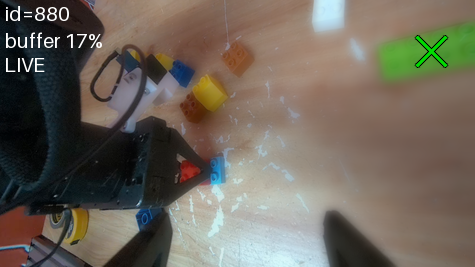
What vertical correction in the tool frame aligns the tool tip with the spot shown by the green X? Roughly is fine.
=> Up 6 cm
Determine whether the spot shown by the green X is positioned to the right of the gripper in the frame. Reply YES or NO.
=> YES
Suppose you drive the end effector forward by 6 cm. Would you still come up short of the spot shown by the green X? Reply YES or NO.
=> YES
